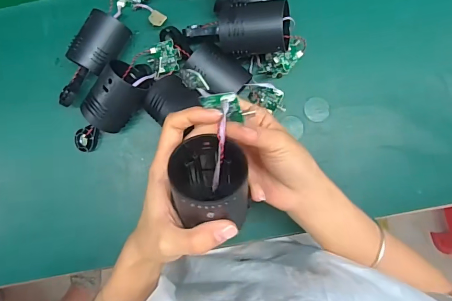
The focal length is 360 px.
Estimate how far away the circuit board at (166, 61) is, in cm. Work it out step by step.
Edges: (159, 42), (170, 74)
Actual size ~ 4.0 cm
Size in the image = sqrt((170 - 159)**2 + (74 - 42)**2) = 34 px
Distance from the camera = focal length * actual size / size in the image = 360 * 4.0 / 34 = 42.4 cm
